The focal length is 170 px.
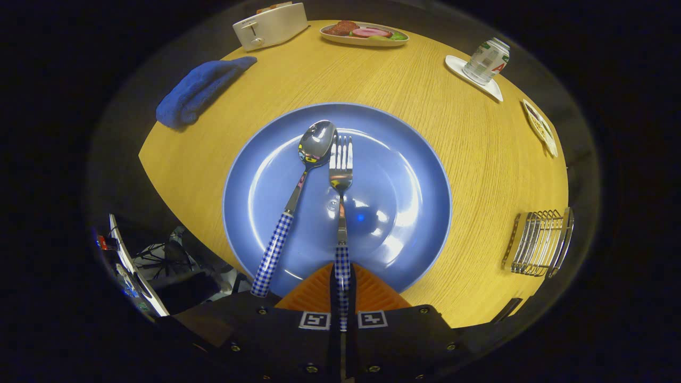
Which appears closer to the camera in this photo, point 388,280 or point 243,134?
point 388,280

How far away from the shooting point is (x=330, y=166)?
0.519ft

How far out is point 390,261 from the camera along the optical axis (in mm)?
151

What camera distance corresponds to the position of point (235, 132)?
183 mm

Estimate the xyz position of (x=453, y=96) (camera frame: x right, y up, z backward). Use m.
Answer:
(0.170, 0.183, -0.186)

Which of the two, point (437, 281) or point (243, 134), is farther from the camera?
point (243, 134)

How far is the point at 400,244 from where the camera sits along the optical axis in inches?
6.06

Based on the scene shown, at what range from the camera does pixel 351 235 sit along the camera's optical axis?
0.517 ft

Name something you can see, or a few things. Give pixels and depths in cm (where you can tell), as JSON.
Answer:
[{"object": "wire holder", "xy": [540, 241]}, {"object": "spoon", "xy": [313, 147], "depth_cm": 15.0}, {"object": "blue plate", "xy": [404, 175], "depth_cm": 16.2}, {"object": "fork", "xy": [340, 170], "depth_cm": 15.8}]

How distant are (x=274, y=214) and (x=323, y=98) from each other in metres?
0.171

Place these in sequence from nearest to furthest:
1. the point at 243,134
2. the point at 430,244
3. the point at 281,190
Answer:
the point at 430,244 → the point at 281,190 → the point at 243,134

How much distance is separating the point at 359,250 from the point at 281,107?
0.215 meters

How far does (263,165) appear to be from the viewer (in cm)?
15.7

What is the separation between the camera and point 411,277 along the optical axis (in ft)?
0.434

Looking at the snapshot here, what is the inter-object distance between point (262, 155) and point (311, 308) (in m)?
0.154

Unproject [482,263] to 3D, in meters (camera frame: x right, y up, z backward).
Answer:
(0.179, -0.097, -0.157)

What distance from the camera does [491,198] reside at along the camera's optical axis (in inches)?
6.52

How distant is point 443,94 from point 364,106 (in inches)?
6.31
